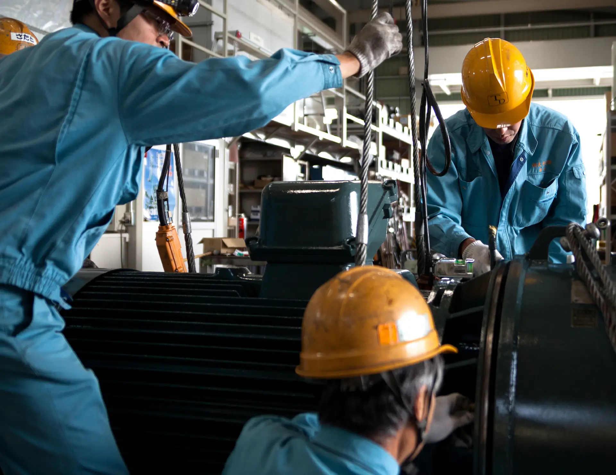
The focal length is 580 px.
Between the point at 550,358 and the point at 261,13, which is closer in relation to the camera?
the point at 550,358

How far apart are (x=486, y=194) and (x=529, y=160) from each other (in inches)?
8.5

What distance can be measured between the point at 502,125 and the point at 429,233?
19.9 inches

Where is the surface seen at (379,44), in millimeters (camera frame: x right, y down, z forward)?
(174, -473, 1432)

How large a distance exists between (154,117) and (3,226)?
1.21 feet

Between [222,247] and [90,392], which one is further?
[222,247]

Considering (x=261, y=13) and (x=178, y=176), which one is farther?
(x=261, y=13)

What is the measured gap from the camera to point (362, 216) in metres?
1.20

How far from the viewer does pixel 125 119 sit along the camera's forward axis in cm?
121

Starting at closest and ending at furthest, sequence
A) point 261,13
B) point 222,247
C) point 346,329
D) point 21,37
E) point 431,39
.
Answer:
point 346,329
point 21,37
point 222,247
point 261,13
point 431,39

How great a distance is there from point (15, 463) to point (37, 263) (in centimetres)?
42

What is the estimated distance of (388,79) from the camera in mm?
12086

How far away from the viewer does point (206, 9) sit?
5641 millimetres

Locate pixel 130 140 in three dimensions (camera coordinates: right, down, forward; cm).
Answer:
(-38, -20, 123)

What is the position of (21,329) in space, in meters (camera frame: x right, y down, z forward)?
(-0.57, 0.18, 1.16)

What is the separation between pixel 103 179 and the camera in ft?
3.99

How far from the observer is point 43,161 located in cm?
120

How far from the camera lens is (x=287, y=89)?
49.8 inches

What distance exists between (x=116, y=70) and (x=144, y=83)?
70mm

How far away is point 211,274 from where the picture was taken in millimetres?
1988

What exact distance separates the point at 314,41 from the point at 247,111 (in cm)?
884

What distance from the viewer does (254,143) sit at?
749cm

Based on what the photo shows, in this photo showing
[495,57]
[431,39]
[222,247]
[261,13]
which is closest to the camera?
[495,57]
